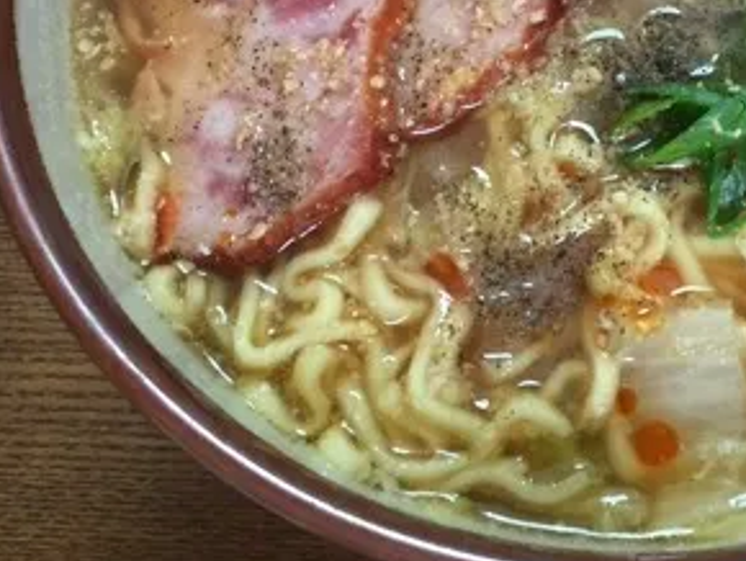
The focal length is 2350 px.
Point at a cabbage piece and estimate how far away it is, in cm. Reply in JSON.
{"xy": [703, 423], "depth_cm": 33.9}
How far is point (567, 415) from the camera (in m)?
0.339
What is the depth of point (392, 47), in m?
0.353
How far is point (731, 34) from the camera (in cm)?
35.5
